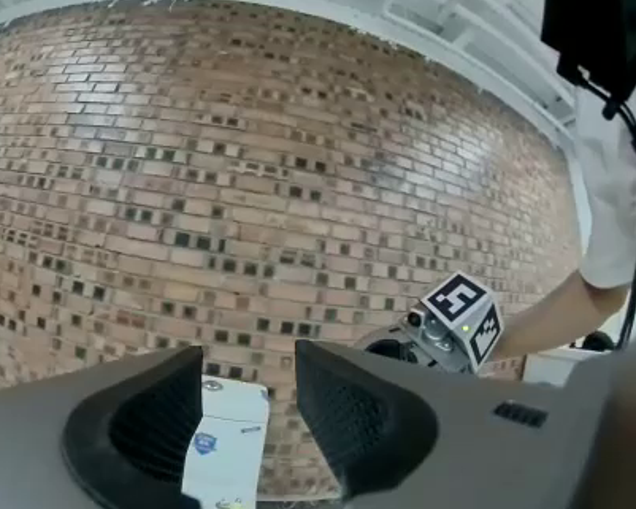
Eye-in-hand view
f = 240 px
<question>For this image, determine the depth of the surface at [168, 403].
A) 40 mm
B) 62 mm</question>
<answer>B) 62 mm</answer>
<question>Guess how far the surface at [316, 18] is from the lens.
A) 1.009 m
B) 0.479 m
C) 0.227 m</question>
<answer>A) 1.009 m</answer>
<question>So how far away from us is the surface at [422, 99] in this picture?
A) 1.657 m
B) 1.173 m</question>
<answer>B) 1.173 m</answer>
